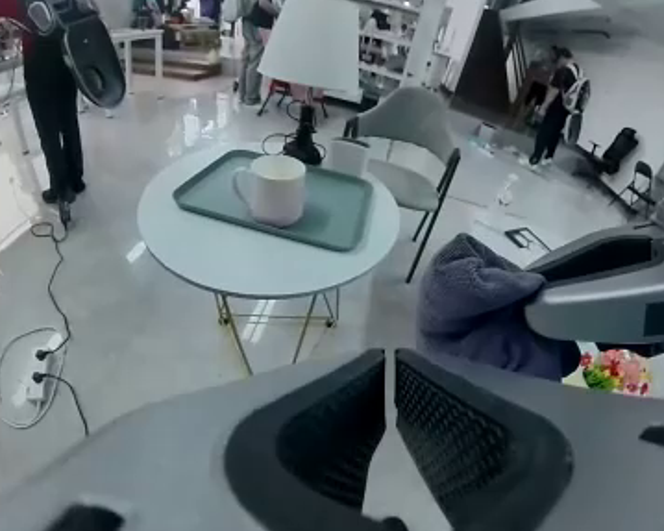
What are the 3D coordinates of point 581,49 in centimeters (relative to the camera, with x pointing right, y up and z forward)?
(435.2, 375.8, 277.0)

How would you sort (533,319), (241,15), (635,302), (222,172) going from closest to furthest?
(635,302) → (533,319) → (222,172) → (241,15)

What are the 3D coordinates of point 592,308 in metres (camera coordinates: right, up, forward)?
(0.115, -0.025, 0.094)

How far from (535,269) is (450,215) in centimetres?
188.5

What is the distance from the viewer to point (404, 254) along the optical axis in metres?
1.457

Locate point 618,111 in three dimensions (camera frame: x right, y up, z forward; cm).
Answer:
(439.9, 224.3, 249.5)

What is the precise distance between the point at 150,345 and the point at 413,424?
3.716 feet

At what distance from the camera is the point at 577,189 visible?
2798 millimetres

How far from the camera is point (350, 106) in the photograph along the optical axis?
3.161 metres

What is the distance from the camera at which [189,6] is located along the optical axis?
10.777 feet

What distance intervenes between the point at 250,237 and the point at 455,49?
18.411 feet

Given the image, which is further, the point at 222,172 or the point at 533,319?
the point at 222,172

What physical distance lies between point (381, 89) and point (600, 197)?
11.541 ft

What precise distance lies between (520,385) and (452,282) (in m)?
0.071

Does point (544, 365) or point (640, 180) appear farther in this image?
point (640, 180)

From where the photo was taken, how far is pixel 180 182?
0.504 m

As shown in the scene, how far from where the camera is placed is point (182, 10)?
3.284 meters

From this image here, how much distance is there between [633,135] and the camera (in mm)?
2350

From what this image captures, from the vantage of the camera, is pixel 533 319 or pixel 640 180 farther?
pixel 640 180

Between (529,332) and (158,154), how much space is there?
2.371m

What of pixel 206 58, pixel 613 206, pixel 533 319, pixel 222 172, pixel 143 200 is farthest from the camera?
pixel 206 58

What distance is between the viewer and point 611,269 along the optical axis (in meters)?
0.122

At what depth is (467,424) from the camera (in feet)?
0.231
